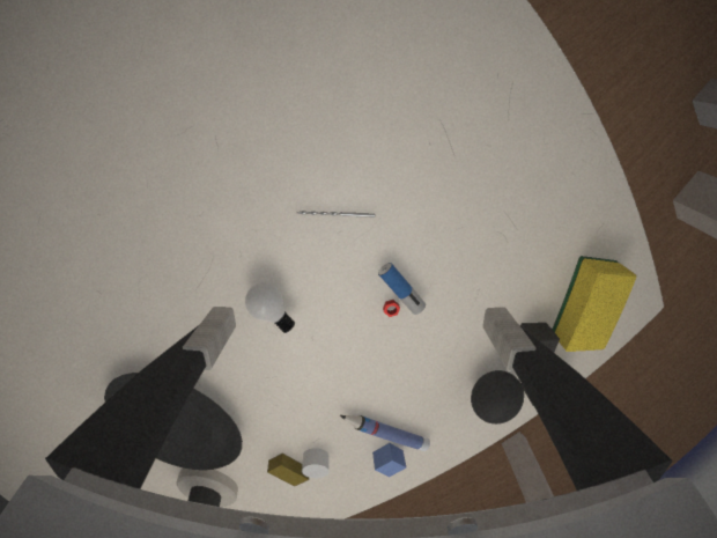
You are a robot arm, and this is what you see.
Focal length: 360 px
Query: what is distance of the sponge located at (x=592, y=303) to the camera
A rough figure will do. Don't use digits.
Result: Twenty-eight centimetres
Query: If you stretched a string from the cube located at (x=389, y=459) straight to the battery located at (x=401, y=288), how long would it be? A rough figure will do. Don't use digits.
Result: Twenty-two centimetres
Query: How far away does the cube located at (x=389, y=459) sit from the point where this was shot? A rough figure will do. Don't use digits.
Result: Thirty-eight centimetres
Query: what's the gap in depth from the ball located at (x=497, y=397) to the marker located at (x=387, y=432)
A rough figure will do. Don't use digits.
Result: Five centimetres
